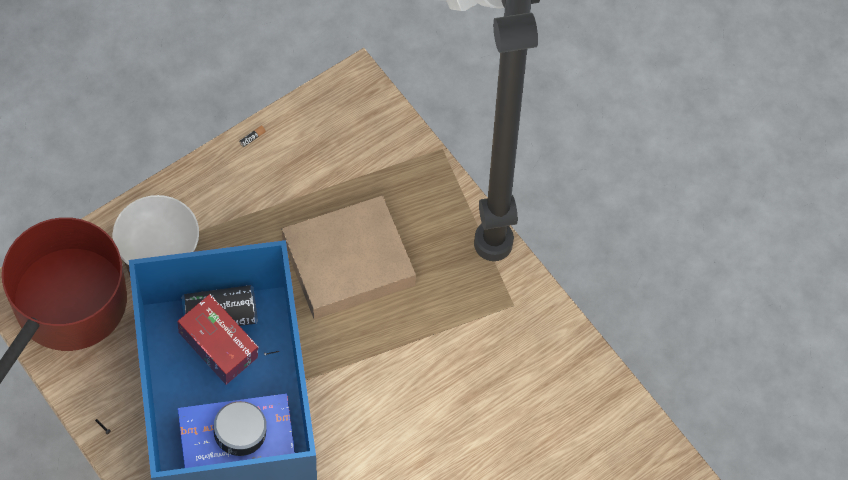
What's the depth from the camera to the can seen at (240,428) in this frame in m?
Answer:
3.21 m
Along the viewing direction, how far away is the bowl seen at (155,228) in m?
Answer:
3.49 m
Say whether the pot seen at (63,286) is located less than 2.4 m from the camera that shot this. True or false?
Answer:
false
